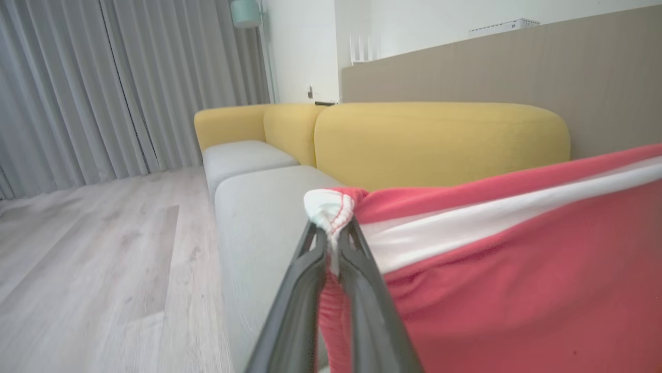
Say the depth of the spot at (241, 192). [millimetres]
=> 1079
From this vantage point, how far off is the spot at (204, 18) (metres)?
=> 2.706
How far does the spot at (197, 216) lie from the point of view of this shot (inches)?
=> 67.7
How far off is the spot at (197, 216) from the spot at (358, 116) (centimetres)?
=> 129.7
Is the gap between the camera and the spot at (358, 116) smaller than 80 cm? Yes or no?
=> no
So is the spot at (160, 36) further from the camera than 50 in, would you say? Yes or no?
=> yes
